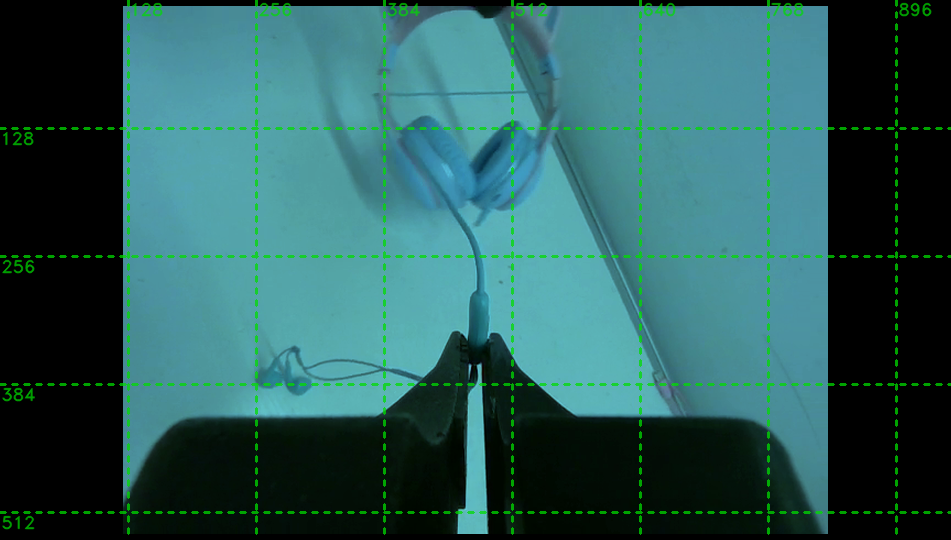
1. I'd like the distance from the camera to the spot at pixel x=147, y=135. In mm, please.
351
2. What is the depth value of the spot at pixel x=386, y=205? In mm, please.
463
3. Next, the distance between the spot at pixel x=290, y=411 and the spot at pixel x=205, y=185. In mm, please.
205
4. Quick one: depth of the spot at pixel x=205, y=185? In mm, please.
366
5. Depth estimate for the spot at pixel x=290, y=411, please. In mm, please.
362
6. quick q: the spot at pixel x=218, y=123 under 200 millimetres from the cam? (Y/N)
N
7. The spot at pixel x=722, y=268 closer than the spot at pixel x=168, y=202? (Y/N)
N
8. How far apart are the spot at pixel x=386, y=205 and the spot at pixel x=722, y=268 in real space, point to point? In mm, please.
477
